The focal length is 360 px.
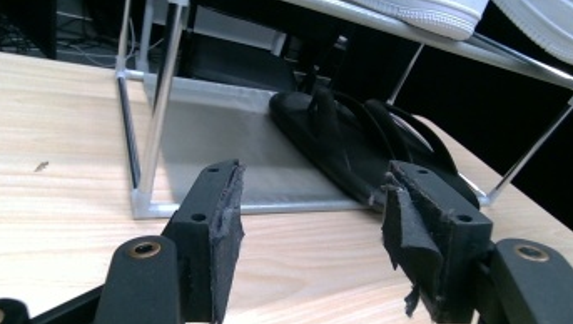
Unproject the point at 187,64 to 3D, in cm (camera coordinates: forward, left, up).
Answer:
(118.6, 32.1, 31.8)

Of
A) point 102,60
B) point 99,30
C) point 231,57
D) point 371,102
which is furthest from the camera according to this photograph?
point 99,30

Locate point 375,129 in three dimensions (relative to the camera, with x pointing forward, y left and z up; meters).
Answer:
(0.469, -0.114, 0.042)

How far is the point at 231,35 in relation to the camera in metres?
1.608

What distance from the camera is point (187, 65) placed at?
3.857 feet

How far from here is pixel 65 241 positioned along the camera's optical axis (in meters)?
0.247

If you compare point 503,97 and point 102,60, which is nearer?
point 503,97

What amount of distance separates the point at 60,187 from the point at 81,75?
21.1 centimetres

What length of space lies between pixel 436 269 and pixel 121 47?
1.557 feet

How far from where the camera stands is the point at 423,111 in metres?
1.299

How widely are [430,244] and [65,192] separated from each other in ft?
0.944

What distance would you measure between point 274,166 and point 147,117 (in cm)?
15.3

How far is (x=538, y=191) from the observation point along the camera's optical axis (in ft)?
3.275

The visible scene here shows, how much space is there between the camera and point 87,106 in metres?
0.390

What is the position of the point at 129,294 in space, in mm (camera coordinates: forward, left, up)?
(56, 25, -21)

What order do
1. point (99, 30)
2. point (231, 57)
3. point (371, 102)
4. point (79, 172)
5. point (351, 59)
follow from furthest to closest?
point (99, 30), point (351, 59), point (231, 57), point (371, 102), point (79, 172)

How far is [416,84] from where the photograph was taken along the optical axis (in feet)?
4.428

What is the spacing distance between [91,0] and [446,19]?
2.196m

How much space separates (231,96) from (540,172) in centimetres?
92.1

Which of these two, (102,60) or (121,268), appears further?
(102,60)

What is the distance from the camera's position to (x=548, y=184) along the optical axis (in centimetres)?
98.0

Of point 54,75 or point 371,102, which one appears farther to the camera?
point 371,102

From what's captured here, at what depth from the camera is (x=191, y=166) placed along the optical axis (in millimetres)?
355
